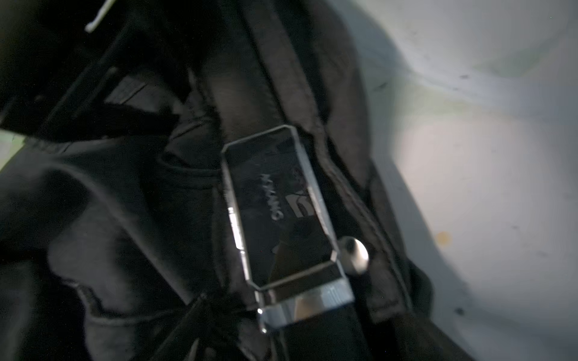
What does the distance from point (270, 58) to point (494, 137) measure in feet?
0.40

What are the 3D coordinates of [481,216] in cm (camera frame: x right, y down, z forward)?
(9.4, 1.5, 9.9)

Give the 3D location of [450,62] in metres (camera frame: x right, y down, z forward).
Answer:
(0.089, -0.062, 0.111)

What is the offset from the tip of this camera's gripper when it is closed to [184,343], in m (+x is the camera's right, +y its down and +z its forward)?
(-0.041, 0.007, -0.017)

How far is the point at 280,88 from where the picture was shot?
0.366 ft

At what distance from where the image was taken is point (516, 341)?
0.09 m

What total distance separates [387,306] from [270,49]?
13.2cm

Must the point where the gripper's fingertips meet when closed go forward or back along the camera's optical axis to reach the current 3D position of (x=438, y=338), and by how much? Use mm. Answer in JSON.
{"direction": "back", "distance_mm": 28}

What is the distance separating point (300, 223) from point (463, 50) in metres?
0.12

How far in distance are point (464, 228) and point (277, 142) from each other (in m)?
0.10

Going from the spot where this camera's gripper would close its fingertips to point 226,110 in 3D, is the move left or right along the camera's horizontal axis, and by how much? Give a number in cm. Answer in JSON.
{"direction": "left", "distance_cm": 3.7}

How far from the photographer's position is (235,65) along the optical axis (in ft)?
0.38

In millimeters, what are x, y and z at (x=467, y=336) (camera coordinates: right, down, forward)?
(83, 67, 94)

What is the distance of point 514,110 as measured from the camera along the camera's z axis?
0.10m

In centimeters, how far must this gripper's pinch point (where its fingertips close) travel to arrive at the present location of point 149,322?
7.3

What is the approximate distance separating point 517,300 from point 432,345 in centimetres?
5.9

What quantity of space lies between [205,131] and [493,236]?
0.527 ft

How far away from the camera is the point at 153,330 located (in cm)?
10.1

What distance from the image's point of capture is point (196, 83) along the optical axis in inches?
4.96

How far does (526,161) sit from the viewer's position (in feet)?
0.32

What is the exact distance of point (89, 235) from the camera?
10.3 centimetres

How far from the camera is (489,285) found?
0.10m
